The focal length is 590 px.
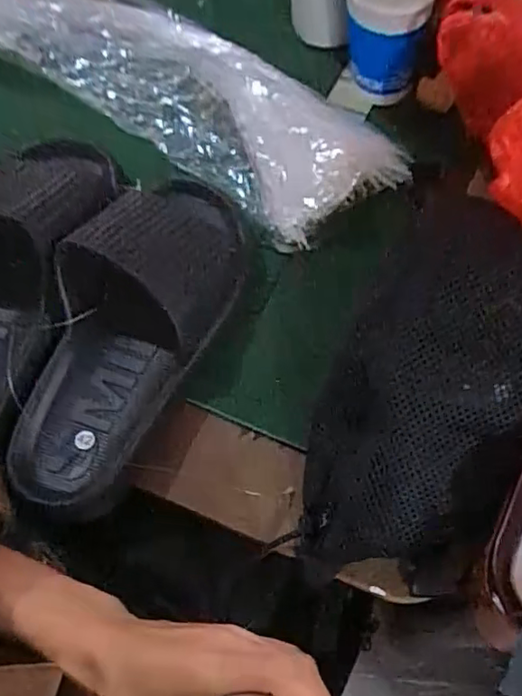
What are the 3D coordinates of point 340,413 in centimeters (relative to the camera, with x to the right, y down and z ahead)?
(5.7, 4.9, 41.2)

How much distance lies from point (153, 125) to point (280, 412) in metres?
0.287

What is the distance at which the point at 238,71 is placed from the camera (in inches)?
21.24

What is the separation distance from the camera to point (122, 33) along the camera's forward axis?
0.594m

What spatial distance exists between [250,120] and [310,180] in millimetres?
92

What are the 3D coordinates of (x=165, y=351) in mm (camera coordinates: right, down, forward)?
(-65, 8, 440)

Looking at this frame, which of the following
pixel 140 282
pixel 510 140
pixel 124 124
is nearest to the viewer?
pixel 510 140

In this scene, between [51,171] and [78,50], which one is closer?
[51,171]

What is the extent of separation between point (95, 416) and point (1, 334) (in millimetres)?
101

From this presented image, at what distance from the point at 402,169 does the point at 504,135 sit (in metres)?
0.123

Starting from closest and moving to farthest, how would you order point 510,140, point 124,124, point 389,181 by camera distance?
point 510,140 → point 389,181 → point 124,124

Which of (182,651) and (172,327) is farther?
(172,327)

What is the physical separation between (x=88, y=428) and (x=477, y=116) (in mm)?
447

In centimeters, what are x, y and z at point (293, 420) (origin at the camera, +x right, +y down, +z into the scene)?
(2.4, 5.4, 41.9)

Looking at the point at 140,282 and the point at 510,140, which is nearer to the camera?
the point at 510,140

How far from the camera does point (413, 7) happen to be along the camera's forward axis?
1.676ft

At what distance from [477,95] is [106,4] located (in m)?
0.327

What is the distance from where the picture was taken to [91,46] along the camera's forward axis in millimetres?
598

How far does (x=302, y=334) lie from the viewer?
43.5 cm

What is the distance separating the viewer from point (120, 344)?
1.447ft

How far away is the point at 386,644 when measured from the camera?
94.8cm

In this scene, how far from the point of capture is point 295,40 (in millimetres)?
614

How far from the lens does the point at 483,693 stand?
880mm
